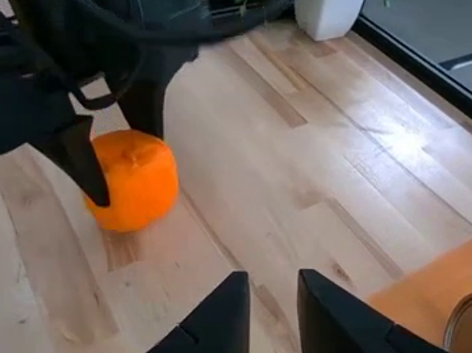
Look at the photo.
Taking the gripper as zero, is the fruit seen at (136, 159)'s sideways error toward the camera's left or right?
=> left
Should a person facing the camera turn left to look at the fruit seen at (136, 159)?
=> no
